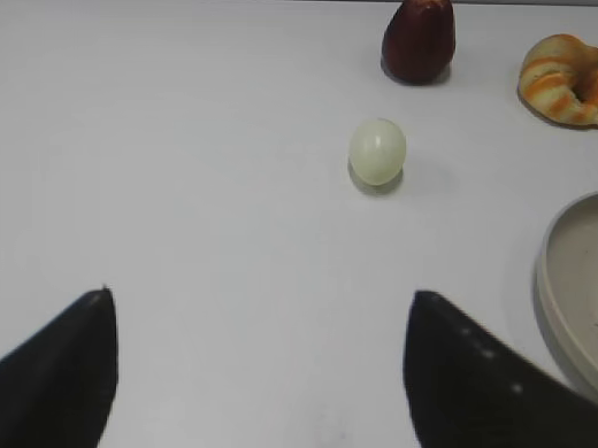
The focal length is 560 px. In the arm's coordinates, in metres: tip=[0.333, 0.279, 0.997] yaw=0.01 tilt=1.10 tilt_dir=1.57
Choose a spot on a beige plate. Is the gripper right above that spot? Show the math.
Beige plate: pixel (575, 271)
Going straight down, the gripper lands: below the image
Error right in the image ≈ 0.240 m
Error up in the image ≈ 0.175 m
Image right, in the arm's axes = (cos(yaw), sin(yaw)) = (cos(0.01), sin(0.01)) = (1.000, 0.010)
Image up, in the arm's axes = (-sin(yaw), cos(yaw)) = (-0.010, 1.000)
Move = error right × image right + error up × image up = 0.240 × (1.000, 0.010) + 0.175 × (-0.010, 1.000) = (0.238, 0.177) m
Goal = tip + move = (0.333, 0.279) + (0.238, 0.177) = (0.571, 0.456) m
Length of the move = √(0.238² + 0.177²) = 0.297 m
Lined up (within 0.02 m)? 0.297 ≥ 0.02, so no
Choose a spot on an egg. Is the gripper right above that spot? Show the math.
Egg: pixel (378, 139)
Going straight down, the gripper lands: below the image
Error right in the image ≈ 0.106 m
Error up in the image ≈ 0.279 m
Image right, in the arm's axes = (cos(yaw), sin(yaw)) = (cos(0.01), sin(0.01)) = (1.000, 0.010)
Image up, in the arm's axes = (-sin(yaw), cos(yaw)) = (-0.010, 1.000)
Move = error right × image right + error up × image up = 0.106 × (1.000, 0.010) + 0.279 × (-0.010, 1.000) = (0.103, 0.280) m
Goal = tip + move = (0.333, 0.279) + (0.103, 0.280) = (0.436, 0.559) m
Length of the move = √(0.103² + 0.280²) = 0.298 m
Lined up (within 0.02 m)? 0.298 ≥ 0.02, so no
